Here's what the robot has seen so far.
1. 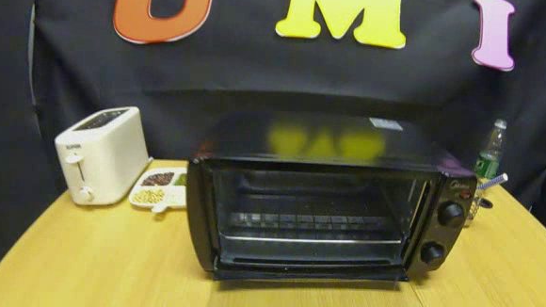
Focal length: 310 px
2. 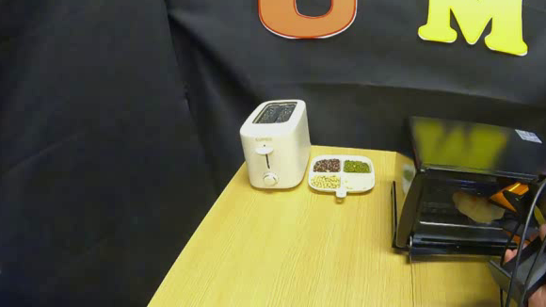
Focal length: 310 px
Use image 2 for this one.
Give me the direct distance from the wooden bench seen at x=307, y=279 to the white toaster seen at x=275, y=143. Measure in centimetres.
29.1
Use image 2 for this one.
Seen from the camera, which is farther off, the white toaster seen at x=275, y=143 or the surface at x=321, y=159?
surface at x=321, y=159
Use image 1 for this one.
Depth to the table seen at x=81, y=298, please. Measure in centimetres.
29.1
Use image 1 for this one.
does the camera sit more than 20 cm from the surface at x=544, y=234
Yes
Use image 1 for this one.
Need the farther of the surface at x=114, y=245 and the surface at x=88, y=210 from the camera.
surface at x=88, y=210
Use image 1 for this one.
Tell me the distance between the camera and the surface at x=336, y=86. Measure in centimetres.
73.4
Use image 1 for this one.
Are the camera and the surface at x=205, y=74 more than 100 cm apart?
No
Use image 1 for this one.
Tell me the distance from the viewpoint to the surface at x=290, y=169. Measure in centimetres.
28.4
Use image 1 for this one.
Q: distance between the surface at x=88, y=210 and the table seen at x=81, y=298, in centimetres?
23.1
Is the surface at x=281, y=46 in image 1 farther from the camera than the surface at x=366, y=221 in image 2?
Yes
